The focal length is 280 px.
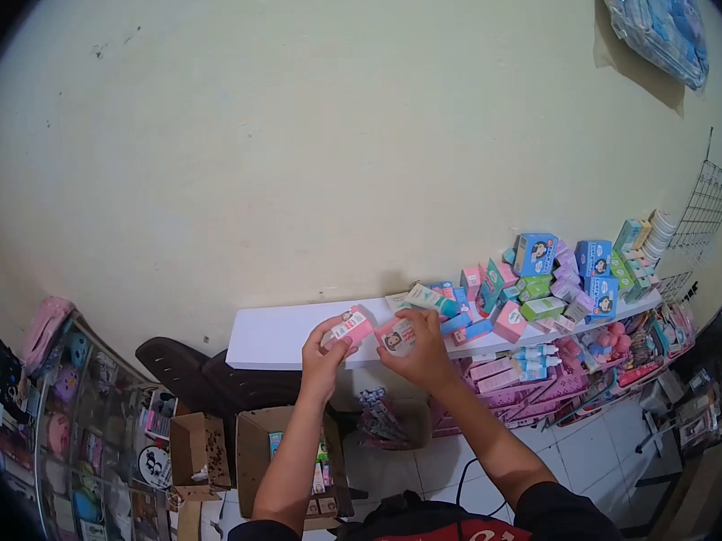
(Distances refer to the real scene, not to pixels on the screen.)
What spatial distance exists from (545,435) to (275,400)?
4.617 ft

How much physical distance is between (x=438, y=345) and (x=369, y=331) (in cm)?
12.0

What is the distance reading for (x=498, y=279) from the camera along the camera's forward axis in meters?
0.451

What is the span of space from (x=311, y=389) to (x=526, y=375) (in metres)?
0.594

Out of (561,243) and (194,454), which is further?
(194,454)

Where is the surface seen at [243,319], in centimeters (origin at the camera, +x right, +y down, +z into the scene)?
(-28.7, 11.9, 63.2)

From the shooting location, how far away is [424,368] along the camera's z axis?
0.404 metres

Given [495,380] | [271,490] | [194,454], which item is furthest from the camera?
[194,454]

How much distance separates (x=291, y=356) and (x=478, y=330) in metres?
0.434

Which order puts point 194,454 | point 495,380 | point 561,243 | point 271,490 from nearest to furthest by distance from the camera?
1. point 271,490
2. point 561,243
3. point 495,380
4. point 194,454

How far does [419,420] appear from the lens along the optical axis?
1255mm

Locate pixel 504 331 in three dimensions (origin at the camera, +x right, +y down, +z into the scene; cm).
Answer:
(28.0, 12.3, 48.7)

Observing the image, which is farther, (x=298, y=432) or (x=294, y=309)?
(x=294, y=309)

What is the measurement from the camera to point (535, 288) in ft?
1.604

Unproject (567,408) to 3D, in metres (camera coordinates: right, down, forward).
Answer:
(1.078, 0.743, 1.028)

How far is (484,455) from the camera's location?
1.097 ft

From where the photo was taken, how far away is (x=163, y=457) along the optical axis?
0.998 metres

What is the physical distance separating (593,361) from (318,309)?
81.4 cm

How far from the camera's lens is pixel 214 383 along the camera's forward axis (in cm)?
86.4

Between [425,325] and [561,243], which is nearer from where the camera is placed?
[425,325]

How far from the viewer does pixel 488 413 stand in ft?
1.178

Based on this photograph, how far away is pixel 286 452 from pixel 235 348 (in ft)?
1.080

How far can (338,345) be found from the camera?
16.80 inches
